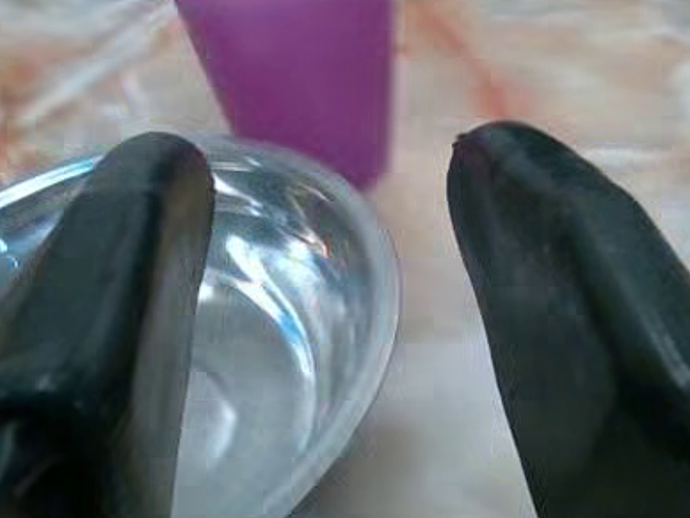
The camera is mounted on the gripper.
What depth would a depth sensor at the camera report for the surface at (537, 152)? Roughly is fine. Answer in a sentence.
The estimated depth of the surface at (537, 152) from the camera is 0.08 m.

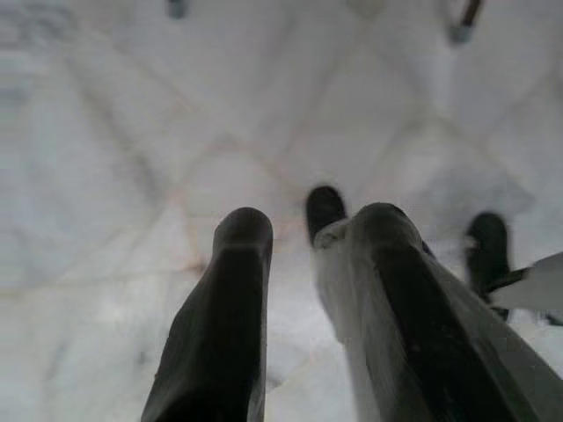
What depth would a depth sensor at the camera report for the surface at (147, 236)? Roughly is fine. Answer in a sentence.
The estimated depth of the surface at (147, 236) from the camera is 0.62 m.

